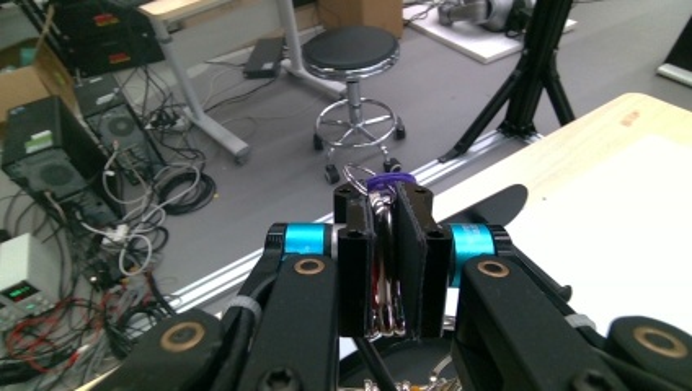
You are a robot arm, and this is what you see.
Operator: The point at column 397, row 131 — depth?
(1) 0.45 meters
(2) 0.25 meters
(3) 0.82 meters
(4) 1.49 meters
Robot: (4)
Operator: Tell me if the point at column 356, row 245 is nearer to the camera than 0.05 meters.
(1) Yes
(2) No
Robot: (2)
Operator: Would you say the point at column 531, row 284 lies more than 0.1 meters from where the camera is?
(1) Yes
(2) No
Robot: (2)
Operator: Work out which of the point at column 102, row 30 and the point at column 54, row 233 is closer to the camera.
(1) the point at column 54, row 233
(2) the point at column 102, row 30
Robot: (1)
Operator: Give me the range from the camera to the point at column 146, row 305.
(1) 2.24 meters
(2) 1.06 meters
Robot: (2)
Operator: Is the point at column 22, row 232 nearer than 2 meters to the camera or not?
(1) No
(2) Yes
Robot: (2)
